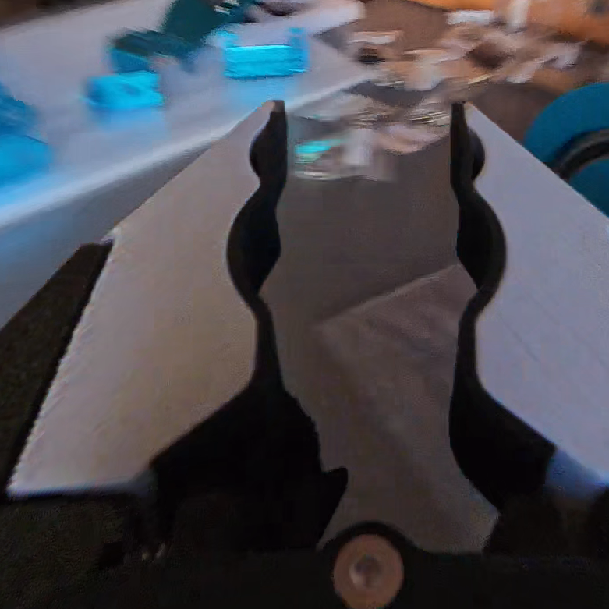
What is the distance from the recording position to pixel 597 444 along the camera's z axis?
67mm

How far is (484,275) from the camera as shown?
3.81 inches

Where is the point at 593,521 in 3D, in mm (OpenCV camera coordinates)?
(30, 21, 68)

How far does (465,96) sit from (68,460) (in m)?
0.389

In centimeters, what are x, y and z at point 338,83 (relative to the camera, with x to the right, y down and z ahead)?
(2.5, -16.0, 42.6)

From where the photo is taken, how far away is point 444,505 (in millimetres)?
227

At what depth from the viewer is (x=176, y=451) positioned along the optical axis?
7.1 centimetres

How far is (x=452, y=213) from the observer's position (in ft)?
1.058

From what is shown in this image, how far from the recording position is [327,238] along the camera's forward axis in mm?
323

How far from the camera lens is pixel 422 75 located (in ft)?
1.386

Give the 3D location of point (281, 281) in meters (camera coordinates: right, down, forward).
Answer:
(-0.008, -0.015, 0.307)

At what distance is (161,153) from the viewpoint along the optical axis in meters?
0.390

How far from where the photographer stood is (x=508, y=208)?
9.6 cm
